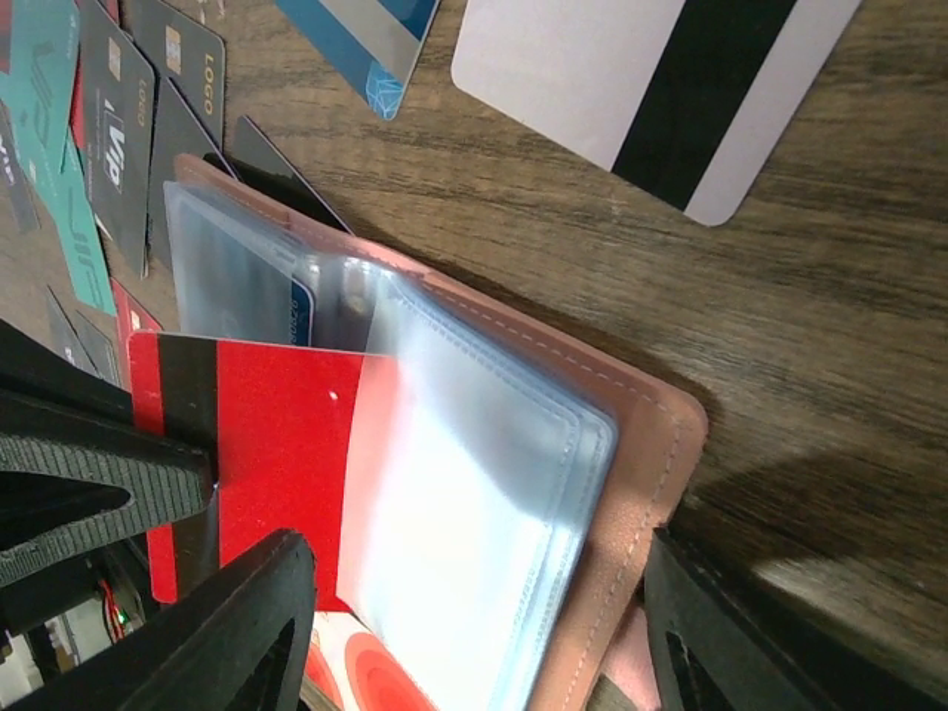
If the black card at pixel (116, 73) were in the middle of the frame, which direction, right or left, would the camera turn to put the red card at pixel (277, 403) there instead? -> Right.
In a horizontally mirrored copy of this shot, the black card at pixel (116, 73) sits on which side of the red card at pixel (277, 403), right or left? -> Right.
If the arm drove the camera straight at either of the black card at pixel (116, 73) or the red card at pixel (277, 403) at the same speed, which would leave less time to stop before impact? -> The red card.
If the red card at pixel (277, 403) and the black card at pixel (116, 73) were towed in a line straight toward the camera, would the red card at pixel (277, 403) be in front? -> Yes.
